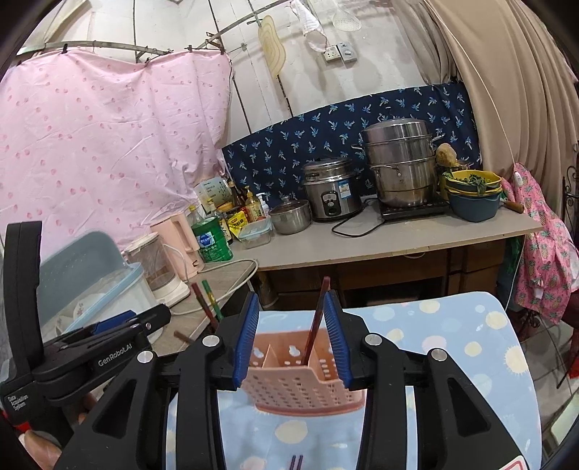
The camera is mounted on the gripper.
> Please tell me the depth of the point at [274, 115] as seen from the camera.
116.7 cm
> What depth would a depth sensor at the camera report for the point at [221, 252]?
87.2 cm
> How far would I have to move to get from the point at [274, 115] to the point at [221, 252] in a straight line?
86.1 cm
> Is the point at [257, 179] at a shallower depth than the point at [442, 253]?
no
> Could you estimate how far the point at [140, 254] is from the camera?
56.9 cm
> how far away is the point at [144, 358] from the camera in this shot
6.1 cm
